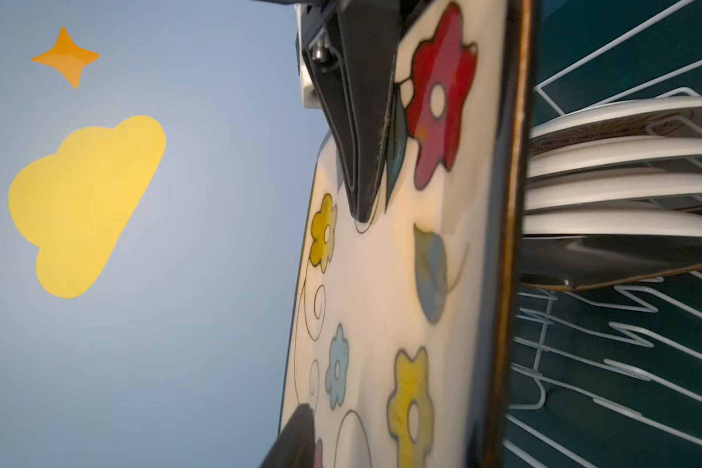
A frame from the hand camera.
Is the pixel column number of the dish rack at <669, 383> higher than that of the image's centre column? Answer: yes
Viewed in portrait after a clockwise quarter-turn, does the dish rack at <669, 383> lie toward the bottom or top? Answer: bottom
